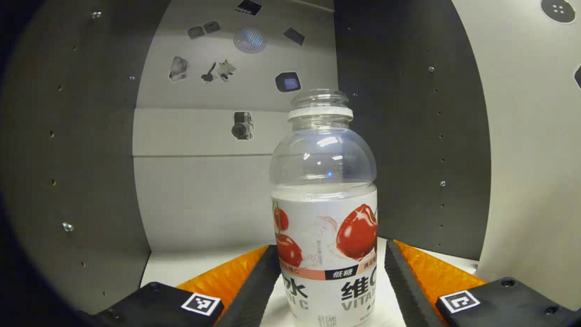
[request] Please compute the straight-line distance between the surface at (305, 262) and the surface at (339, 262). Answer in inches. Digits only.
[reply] 0.7
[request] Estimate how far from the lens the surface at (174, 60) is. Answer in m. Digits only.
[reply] 0.269
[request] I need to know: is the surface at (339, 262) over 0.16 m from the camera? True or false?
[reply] False.
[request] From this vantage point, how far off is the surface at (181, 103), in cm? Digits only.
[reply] 28.0
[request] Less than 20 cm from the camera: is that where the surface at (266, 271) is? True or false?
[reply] True.
